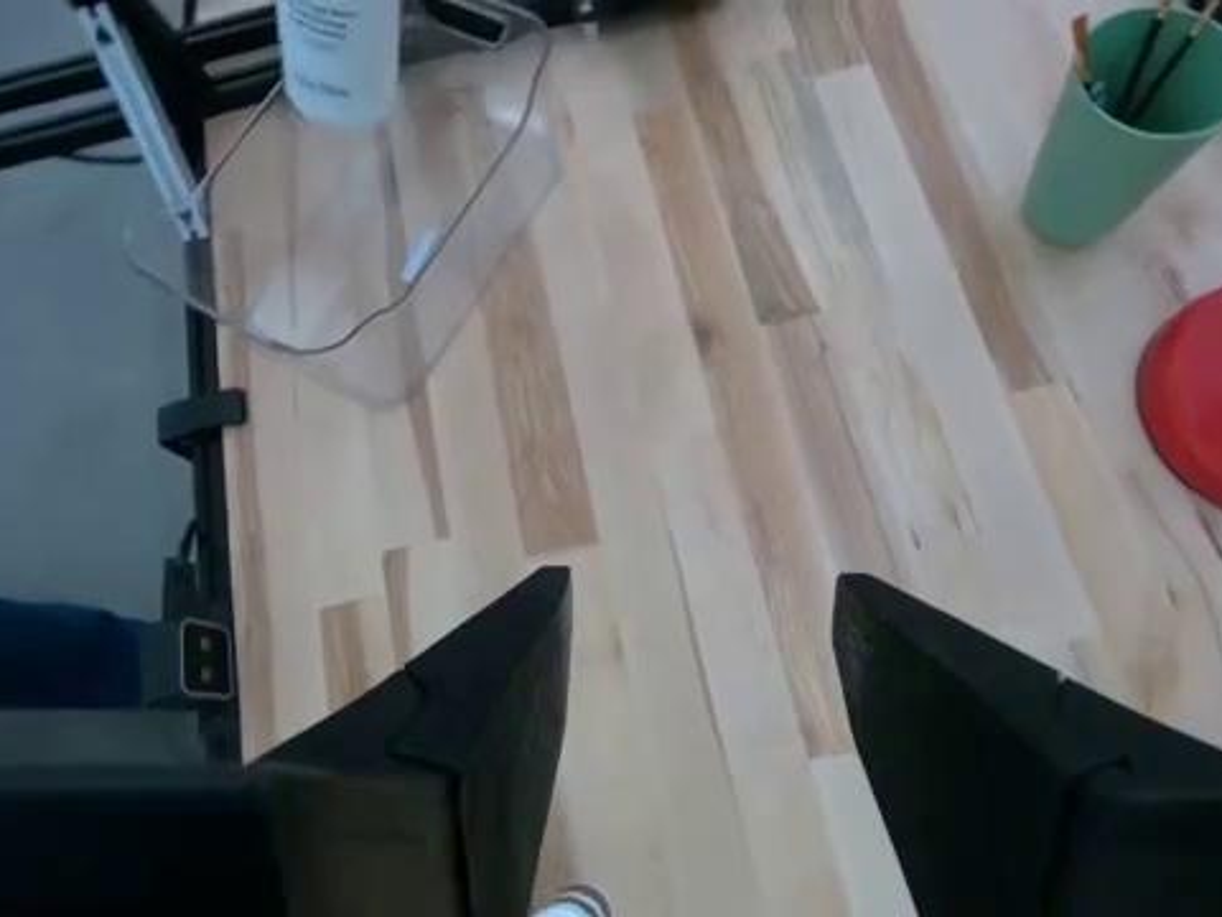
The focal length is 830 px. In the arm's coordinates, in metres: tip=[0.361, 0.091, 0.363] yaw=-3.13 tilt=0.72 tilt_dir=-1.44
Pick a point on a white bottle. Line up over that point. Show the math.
White bottle: pixel (355, 92)
Spot straight below the gripper: (723, 732)
Offset right in the picture: about -0.153 m
Offset up in the picture: about 0.263 m
Picture right, in the arm's axes = (cos(yaw), sin(yaw)) = (cos(-3.13), sin(-3.13)) = (-1.000, -0.012)
Picture up, in the arm's axes = (-sin(yaw), cos(yaw)) = (0.012, -1.000)
Move = offset right * picture right + offset up * picture up = -0.153 * (-1.000, -0.012) + 0.263 * (0.012, -1.000) = (0.156, -0.261) m
Target = tip + move = (0.361, 0.091) + (0.156, -0.261) = (0.517, -0.170) m
Distance to move = sqrt(0.156^2 + (-0.261)^2) = 0.304 m
Lined up to begin with (within 0.02 m)? 0.304 >= 0.02, so no
